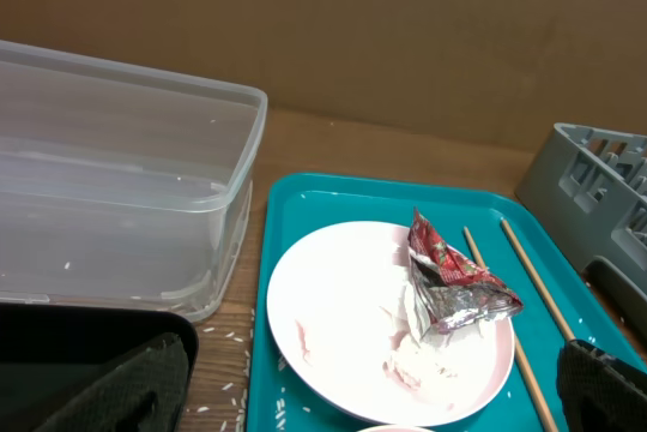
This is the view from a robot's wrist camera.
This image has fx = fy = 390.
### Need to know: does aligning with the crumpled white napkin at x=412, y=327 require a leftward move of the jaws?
no

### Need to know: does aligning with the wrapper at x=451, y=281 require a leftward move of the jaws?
no

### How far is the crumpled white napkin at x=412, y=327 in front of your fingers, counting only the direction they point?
13.3 cm from the fingertips.

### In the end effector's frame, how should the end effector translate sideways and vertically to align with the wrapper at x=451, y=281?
To line the gripper up with the wrapper at x=451, y=281 in its own frame, it should move 5.2 cm to the right and 8.2 cm down.

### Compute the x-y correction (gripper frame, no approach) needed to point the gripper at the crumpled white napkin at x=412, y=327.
Go 2.7 cm to the right and 11.0 cm down.

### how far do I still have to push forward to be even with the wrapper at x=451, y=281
It's 14.6 cm.

